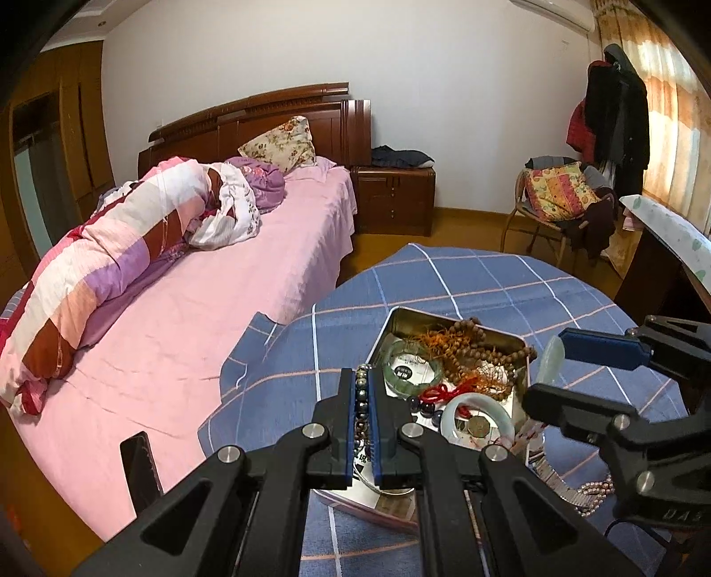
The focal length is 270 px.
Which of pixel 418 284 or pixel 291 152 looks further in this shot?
pixel 291 152

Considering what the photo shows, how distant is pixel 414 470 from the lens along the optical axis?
0.065 meters

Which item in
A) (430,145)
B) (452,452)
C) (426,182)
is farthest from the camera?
(430,145)

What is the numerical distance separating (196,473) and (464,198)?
2333 mm

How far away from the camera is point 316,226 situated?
94.9 cm

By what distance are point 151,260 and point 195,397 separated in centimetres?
53.3

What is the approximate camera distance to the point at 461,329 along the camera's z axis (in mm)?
256

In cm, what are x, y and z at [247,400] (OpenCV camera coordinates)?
(-11.6, 9.8, 25.8)

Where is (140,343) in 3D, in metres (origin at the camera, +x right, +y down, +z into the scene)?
(-0.516, 0.087, 0.492)

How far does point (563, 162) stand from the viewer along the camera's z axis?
1.147 metres

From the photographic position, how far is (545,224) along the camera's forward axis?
3.623 ft

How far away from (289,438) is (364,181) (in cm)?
173.9

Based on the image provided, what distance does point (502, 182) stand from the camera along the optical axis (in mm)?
1855

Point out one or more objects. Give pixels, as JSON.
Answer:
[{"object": "green bangle", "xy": [414, 364]}, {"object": "dark bead bracelet", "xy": [362, 400]}, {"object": "white bangle", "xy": [478, 411]}, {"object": "pearl strand", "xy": [596, 490]}]

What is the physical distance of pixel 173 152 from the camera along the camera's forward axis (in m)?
1.567

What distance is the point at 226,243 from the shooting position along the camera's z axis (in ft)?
2.740

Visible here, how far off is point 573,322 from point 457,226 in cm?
180.0

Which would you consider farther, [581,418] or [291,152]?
[291,152]
